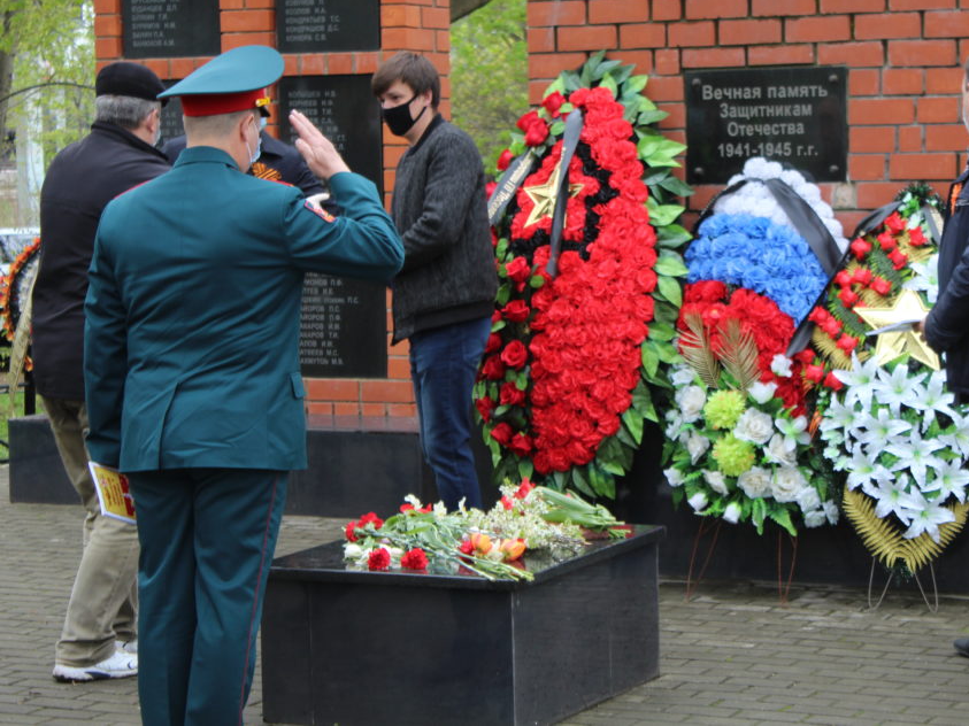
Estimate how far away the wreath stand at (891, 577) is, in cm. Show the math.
Opposite edges: (866, 595), (939, 595)
Actual size ≈ 27.3 cm
Apparent size = 939 - 866 = 73 px
Focal length ≈ 1750 px
Depth = focal length · actual size / apparent size = 1750 · 27.3 / 73 = 654.5 cm
